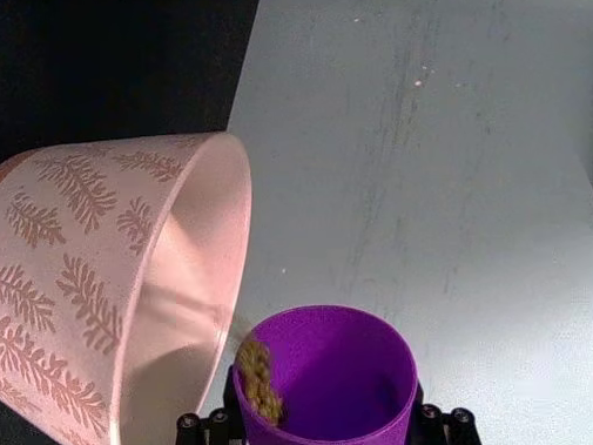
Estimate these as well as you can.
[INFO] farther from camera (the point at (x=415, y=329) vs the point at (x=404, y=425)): point at (x=415, y=329)
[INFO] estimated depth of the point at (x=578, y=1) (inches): 27.7
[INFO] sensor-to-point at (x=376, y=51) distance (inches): 28.4
